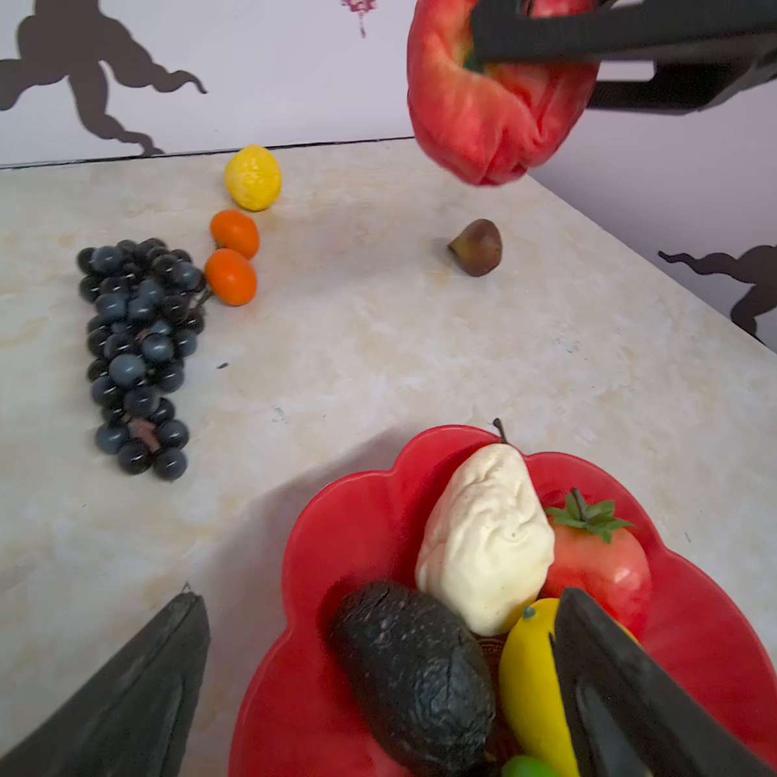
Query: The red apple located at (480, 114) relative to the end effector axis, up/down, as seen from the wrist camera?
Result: Roughly 94 mm up.
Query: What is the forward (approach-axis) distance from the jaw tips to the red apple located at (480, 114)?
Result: 101 mm forward.
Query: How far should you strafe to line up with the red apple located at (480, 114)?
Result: Roughly 35 mm right for the red apple located at (480, 114).
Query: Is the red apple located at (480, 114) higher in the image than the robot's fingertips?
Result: Yes.
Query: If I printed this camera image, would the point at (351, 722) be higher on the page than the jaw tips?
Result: No.
